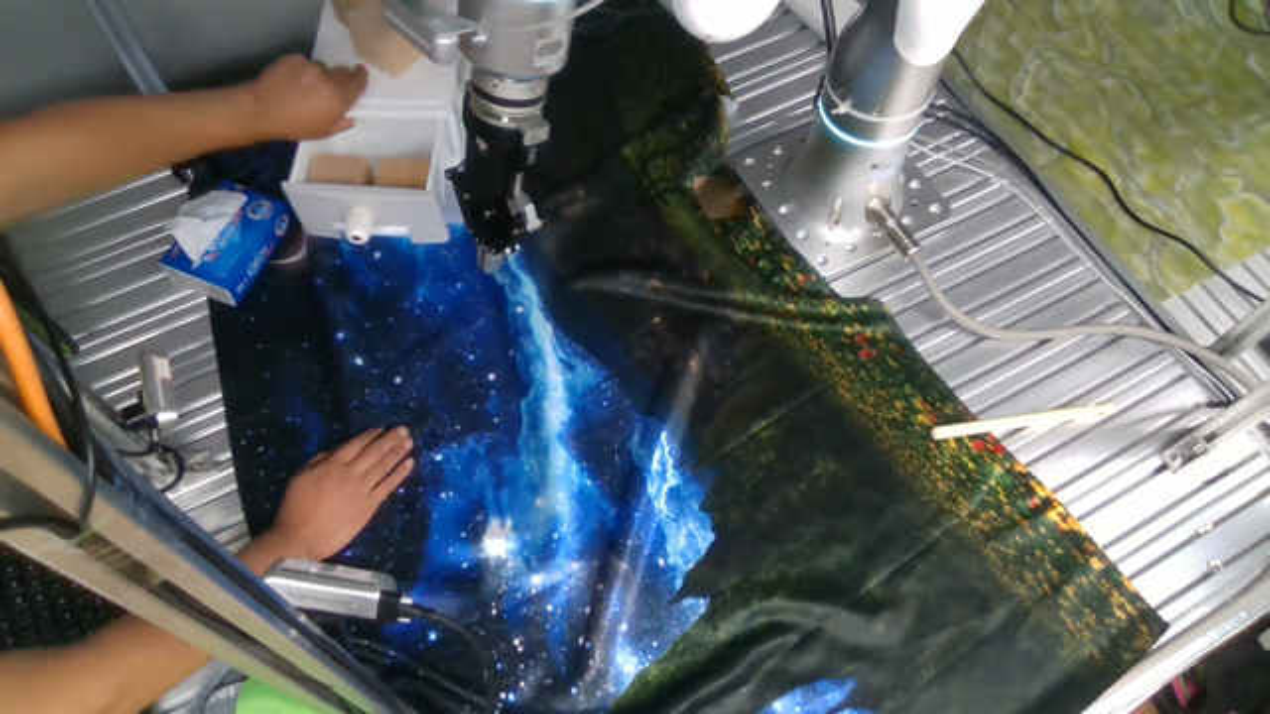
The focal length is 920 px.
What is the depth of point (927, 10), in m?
0.89
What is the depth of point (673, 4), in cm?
69.6
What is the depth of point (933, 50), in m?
0.95
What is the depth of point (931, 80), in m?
1.01
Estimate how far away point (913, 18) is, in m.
0.90
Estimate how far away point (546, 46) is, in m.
0.77
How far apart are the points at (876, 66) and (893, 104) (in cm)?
5.6
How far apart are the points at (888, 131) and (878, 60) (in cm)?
10.6
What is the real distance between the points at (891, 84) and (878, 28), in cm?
6.8
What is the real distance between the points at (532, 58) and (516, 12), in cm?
3.9
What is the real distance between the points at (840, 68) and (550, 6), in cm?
41.2
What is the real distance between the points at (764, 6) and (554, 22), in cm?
17.4
